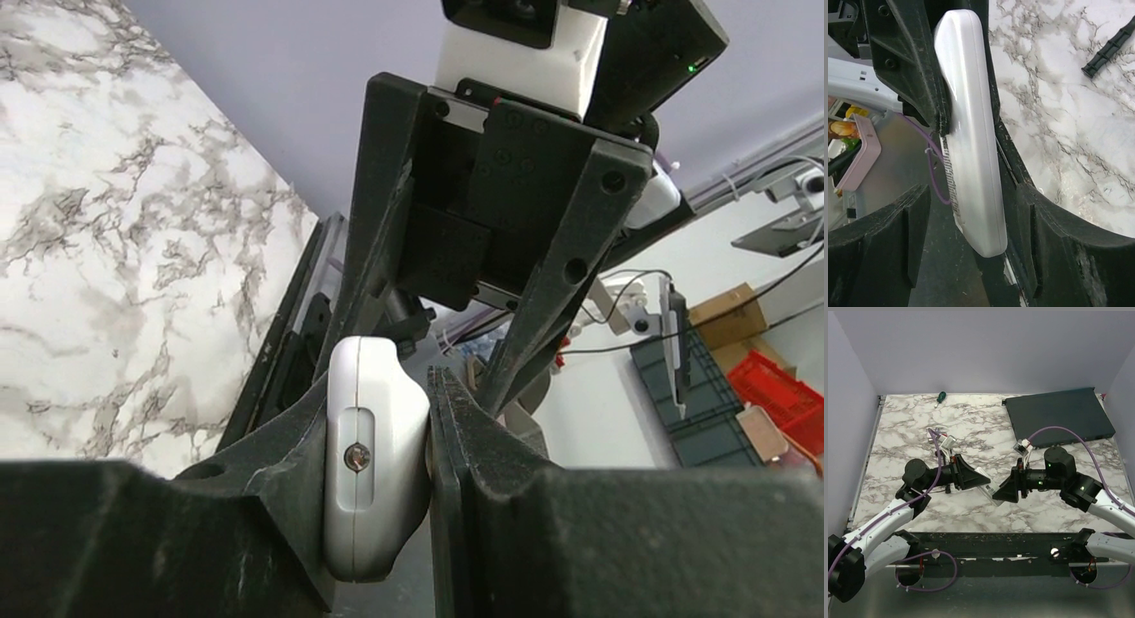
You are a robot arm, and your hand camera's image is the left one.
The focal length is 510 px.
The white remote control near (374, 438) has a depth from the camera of 9.1 cm.
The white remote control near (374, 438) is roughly 1.6 cm across.
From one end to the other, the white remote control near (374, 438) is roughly 4.5 cm.
